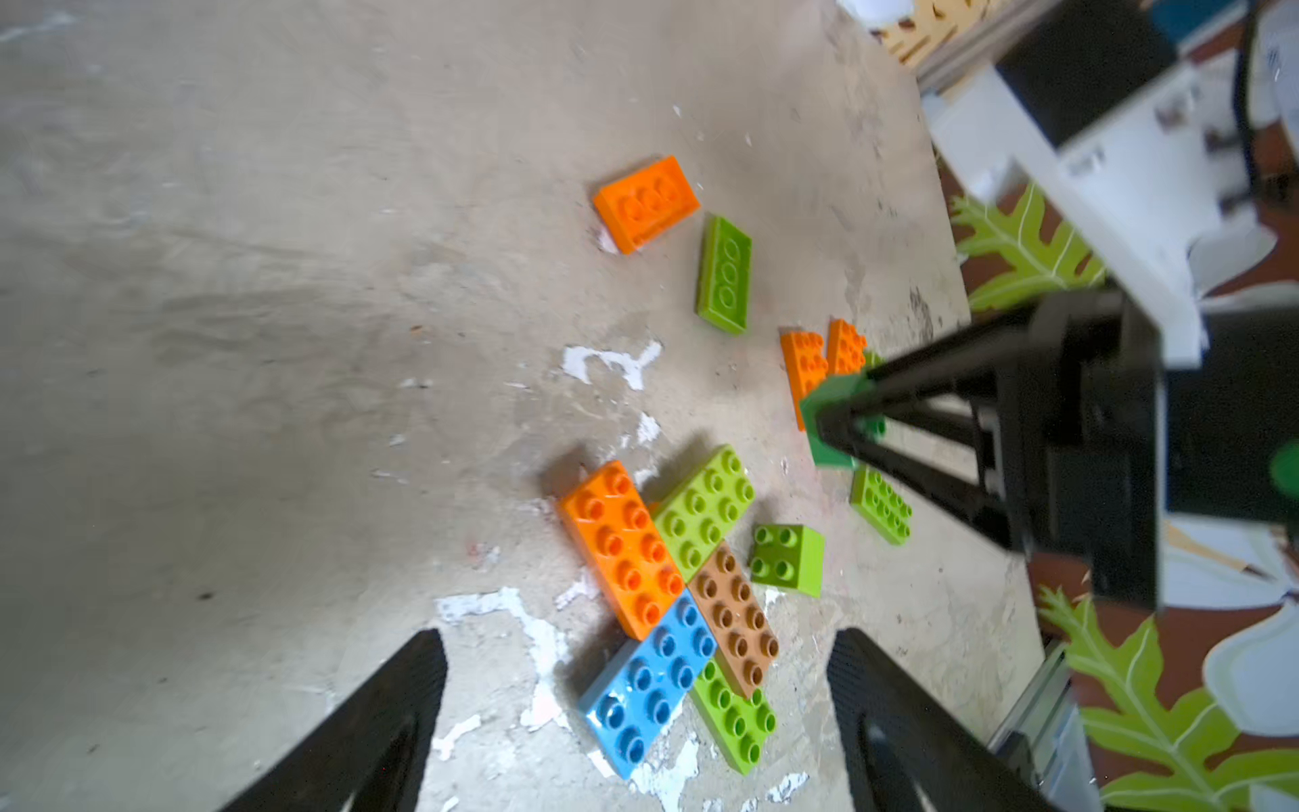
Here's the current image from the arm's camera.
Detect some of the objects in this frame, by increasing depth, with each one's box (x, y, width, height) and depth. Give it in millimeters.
1. blue toy brick: [578, 591, 138, 188]; 181 mm
2. orange toy brick: [559, 461, 126, 180]; 187 mm
3. green toy brick: [652, 445, 104, 138]; 218 mm
4. brown toy brick: [689, 543, 90, 156]; 219 mm
5. green toy brick: [691, 656, 86, 119]; 222 mm
6. orange toy brick: [594, 156, 106, 98]; 239 mm
7. green toy brick: [750, 524, 75, 73]; 244 mm
8. green toy brick: [696, 216, 56, 118]; 274 mm
9. orange toy brick: [781, 332, 48, 99]; 305 mm

